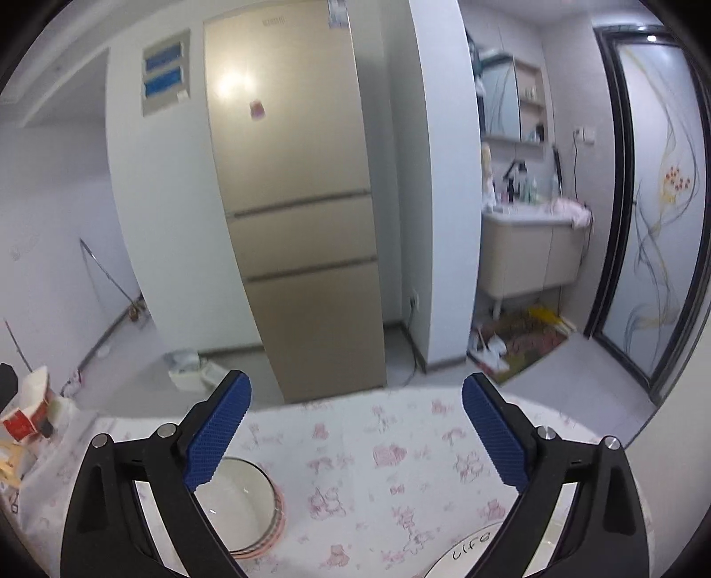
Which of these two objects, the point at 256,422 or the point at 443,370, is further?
the point at 443,370

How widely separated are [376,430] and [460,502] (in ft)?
0.538

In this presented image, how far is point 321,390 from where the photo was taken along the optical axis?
1268 millimetres

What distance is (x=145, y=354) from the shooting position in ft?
5.705

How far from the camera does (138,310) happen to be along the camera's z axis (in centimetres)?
240.4

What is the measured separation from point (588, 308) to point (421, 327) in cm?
126.2

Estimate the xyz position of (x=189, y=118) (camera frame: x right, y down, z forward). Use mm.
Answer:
(-876, -951, 1024)

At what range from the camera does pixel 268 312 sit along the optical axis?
1042 millimetres

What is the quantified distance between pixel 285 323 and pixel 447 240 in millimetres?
751

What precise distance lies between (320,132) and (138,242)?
1.325m

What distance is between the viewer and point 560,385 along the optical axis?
1141 millimetres

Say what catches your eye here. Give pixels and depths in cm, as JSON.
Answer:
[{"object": "fridge door", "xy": [235, 87], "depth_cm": 65.1}]

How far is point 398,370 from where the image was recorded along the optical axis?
147.3 centimetres

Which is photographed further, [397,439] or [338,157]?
[338,157]

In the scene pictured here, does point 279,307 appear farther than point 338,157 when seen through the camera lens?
Yes

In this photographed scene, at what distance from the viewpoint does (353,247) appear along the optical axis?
3.204ft

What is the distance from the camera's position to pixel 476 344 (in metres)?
1.562

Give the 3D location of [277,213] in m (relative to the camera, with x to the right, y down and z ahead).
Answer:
(-0.262, -0.286, 0.881)
